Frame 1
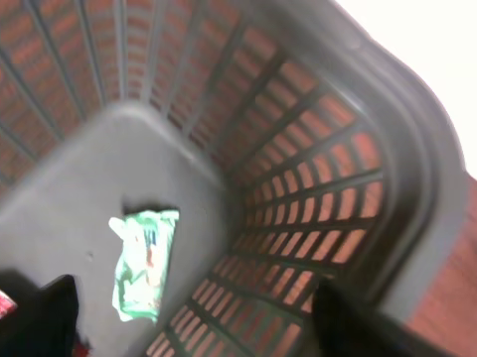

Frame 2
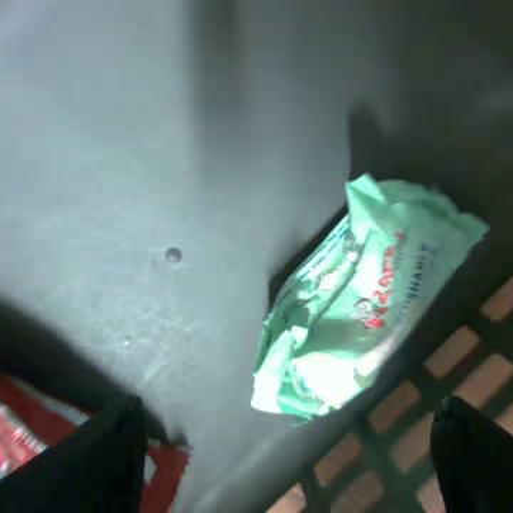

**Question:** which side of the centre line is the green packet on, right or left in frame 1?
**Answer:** left

